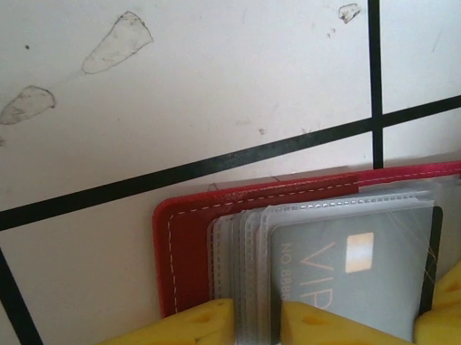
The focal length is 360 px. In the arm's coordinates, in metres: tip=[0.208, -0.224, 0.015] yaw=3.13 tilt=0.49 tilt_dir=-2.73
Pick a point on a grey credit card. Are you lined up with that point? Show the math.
Grey credit card: pixel (354, 267)
Where the gripper would land: (257, 317)
Error right in the picture: about 0.028 m
Error up in the picture: about 0.009 m
Picture right, in the arm's axes = (cos(yaw), sin(yaw)) = (cos(3.13), sin(3.13)) = (-1.000, 0.012)
Picture up, in the arm's axes = (-sin(yaw), cos(yaw)) = (-0.012, -1.000)
Move = error right * picture right + error up * picture up = 0.028 * (-1.000, 0.012) + 0.009 * (-0.012, -1.000) = (-0.028, -0.009) m
Target = tip + move = (0.208, -0.224) + (-0.028, -0.009) = (0.180, -0.233) m
Distance to move = sqrt((-0.028)^2 + (-0.009)^2) = 0.029 m
Lined up (within 0.02 m)? 0.029 >= 0.02, so no
